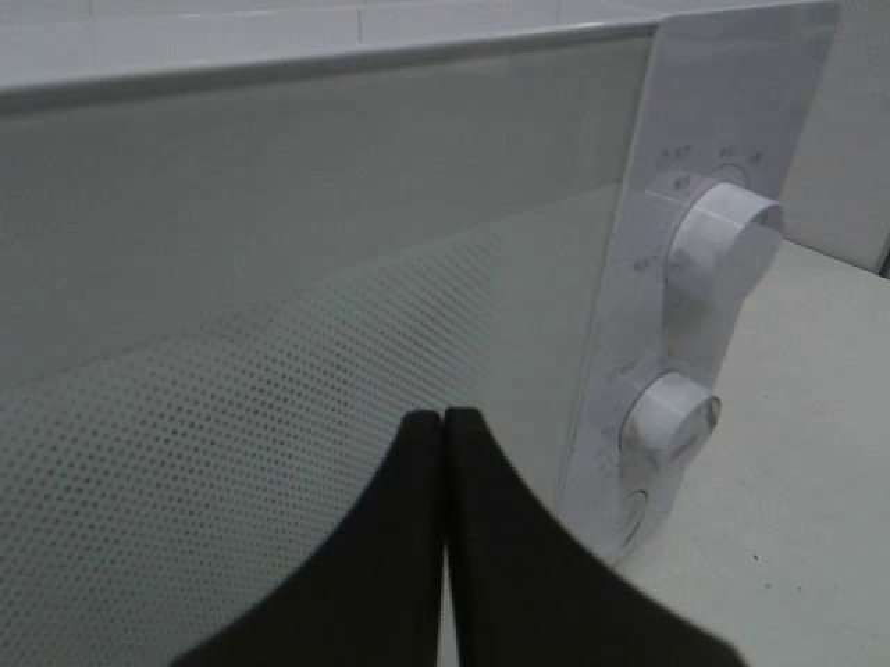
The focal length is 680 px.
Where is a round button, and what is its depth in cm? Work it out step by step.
Pixel: (725, 243)
Edges: (700, 299), (749, 190)
Apparent size = √((749 - 700)² + (299 - 190)²) = 120 px
True size ≈ 3.7 cm
Distance from the camera = focal length × true size / apparent size = 680 × 3.7 / 120 = 21.0 cm
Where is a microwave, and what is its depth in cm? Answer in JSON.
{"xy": [508, 211], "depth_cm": 15.4}
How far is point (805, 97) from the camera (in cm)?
23.8
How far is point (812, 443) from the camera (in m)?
0.424
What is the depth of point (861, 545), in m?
0.357
